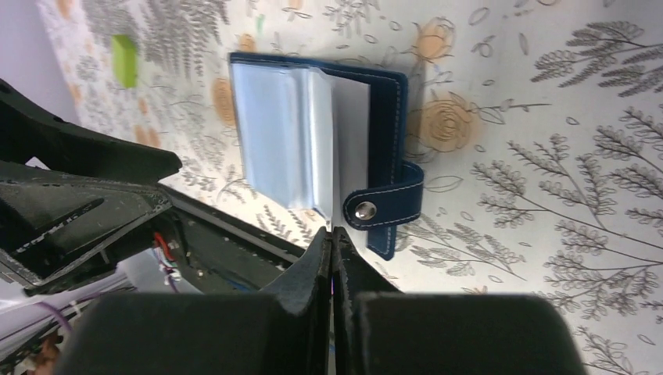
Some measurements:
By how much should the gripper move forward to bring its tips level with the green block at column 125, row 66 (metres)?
approx. 0.25 metres

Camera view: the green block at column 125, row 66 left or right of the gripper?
left

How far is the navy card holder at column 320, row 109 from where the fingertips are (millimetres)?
approx. 75 millimetres

